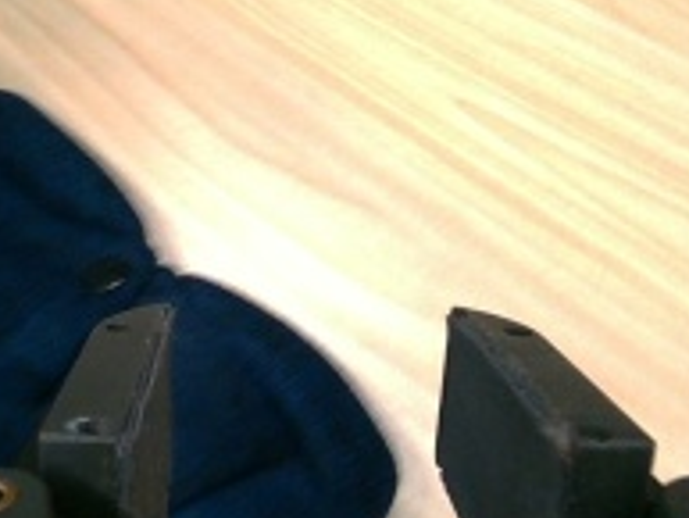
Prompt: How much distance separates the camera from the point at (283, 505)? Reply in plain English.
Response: The z-distance from the camera to the point at (283, 505) is 16.1 cm.

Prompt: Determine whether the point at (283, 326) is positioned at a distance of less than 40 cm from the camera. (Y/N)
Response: Y

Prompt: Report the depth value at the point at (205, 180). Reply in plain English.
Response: The estimated depth of the point at (205, 180) from the camera is 21.7 cm.

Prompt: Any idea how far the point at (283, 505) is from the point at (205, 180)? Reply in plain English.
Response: The estimated distance from the point at (205, 180) to the point at (283, 505) is 9.7 cm.

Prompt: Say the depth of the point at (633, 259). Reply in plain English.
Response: The depth of the point at (633, 259) is 20.8 cm.

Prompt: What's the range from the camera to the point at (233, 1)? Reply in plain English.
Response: The point at (233, 1) appears at a camera distance of 25.7 cm.

